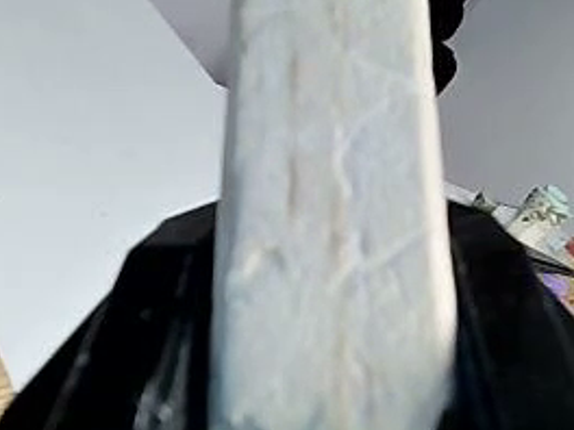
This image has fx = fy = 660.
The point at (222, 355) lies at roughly 6 centimeters from the camera.
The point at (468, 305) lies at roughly 6 centimeters from the camera.
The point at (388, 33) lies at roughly 7 centimeters from the camera.
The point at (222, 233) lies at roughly 7 centimeters from the camera.
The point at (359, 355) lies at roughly 6 centimeters from the camera.
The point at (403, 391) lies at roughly 6 centimeters from the camera.
